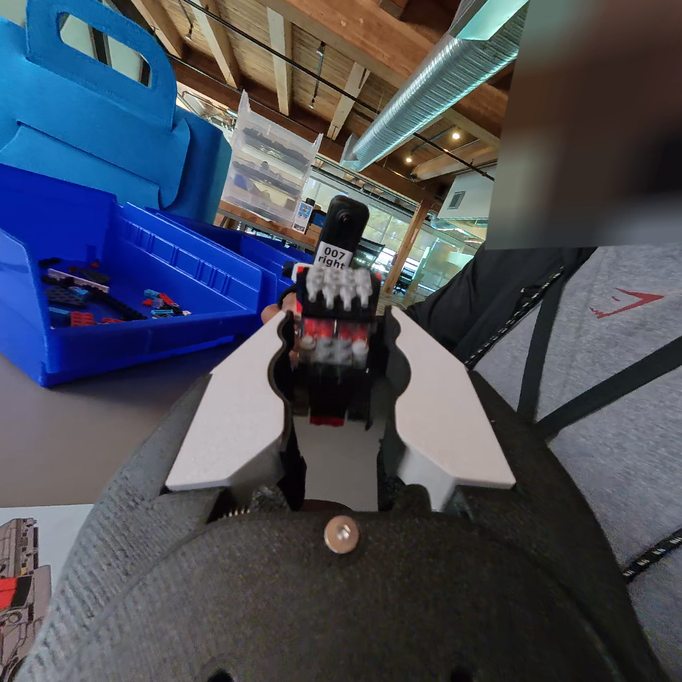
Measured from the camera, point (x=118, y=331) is 8in away.
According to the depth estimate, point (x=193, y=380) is 11in from the camera.
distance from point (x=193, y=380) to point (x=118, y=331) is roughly 3in
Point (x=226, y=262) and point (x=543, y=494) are 15in apart.
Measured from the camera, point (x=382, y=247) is 98in away.
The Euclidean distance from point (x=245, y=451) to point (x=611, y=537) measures 11in.
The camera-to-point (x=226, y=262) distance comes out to 14in.
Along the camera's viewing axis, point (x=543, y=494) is 2in out.
